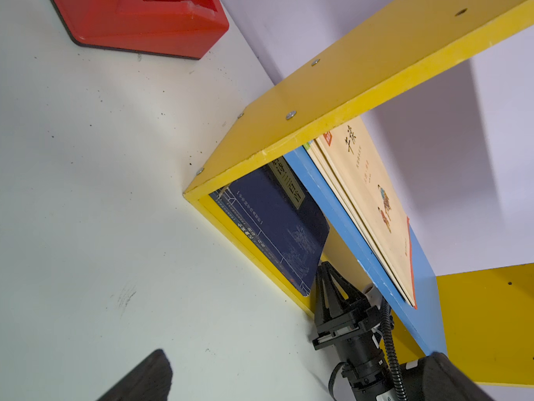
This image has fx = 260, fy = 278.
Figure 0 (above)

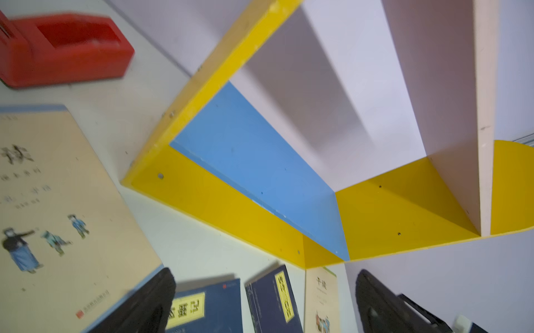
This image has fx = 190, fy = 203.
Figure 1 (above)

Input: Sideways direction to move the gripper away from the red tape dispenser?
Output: right
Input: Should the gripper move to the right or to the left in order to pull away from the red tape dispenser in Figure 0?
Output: right
